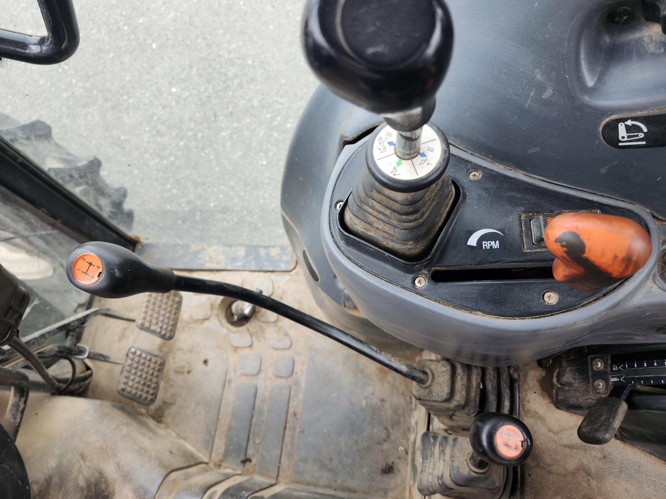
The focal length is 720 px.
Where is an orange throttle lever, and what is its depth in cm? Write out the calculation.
Pixel: (595, 249)
Edges: (546, 245), (650, 249)
Span in pixels = sqrt((650 - 546)^2 + (249 - 245)^2) = 104 px
Physical span: about 6.5 cm
Depth = focal length * physical span / span in pixels = 720 * 6.5 / 104 = 45.0 cm
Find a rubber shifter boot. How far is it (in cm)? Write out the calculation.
Pixel: (397, 215)
Edges: (343, 213), (445, 216)
Span in pixels = sqrt((445 - 343)^2 + (216 - 213)^2) = 102 px
Physical span: about 7.5 cm
Depth = focal length * physical span / span in pixels = 720 * 7.5 / 102 = 52.9 cm
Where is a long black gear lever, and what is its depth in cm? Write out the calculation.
Pixel: (149, 278)
Edges: (69, 257), (426, 374)
Span in pixels = sqrt((426 - 69)^2 + (374 - 257)^2) = 376 px
Physical span: about 33.6 cm
Depth = focal length * physical span / span in pixels = 720 * 33.6 / 376 = 64.3 cm
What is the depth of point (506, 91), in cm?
55.1
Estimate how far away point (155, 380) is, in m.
0.920
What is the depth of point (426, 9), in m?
0.366
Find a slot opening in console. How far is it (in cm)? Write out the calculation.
Pixel: (491, 274)
Edges: (430, 275), (551, 272)
Span in pixels = sqrt((551 - 430)^2 + (275 - 272)^2) = 121 px
Physical span: about 9.2 cm
Depth = focal length * physical span / span in pixels = 720 * 9.2 / 121 = 54.7 cm
